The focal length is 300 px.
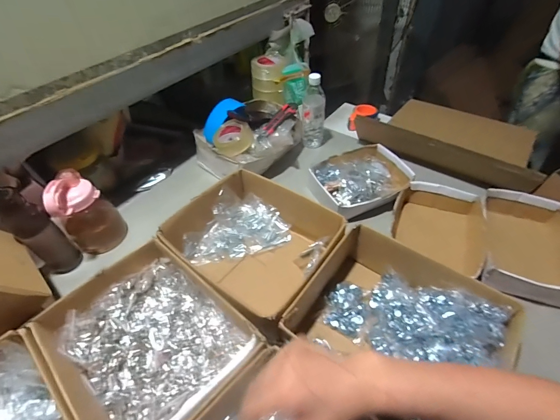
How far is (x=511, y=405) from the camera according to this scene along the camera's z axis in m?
0.29

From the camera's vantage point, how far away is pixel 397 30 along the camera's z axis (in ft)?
6.10

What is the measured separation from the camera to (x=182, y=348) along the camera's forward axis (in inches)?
21.40

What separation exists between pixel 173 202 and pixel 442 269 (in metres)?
0.72

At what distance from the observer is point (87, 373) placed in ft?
1.67

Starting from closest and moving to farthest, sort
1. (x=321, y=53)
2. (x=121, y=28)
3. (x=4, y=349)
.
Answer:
(x=4, y=349) → (x=121, y=28) → (x=321, y=53)

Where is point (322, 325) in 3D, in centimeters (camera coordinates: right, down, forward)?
(8.3, 22.4, 58.9)

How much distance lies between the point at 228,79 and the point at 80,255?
78.3cm

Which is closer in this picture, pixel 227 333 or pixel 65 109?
pixel 227 333

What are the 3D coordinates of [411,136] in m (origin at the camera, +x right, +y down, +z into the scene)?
(0.365, -0.203, 0.839)

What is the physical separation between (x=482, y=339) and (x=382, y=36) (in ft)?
6.45

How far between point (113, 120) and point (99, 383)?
0.69 m

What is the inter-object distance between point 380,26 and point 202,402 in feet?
7.01

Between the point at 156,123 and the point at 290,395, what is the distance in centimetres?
146.0

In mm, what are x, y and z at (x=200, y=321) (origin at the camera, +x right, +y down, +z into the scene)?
(-150, 211, 575)

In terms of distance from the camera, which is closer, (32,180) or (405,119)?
(32,180)

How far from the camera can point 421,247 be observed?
0.81 metres

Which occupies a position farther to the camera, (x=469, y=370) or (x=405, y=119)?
(x=405, y=119)

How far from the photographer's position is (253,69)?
97.4 centimetres

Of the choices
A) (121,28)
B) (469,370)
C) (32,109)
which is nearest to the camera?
(469,370)

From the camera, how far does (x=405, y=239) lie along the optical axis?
2.707ft

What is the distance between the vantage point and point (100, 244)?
2.435 feet

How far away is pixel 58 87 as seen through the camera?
595 mm
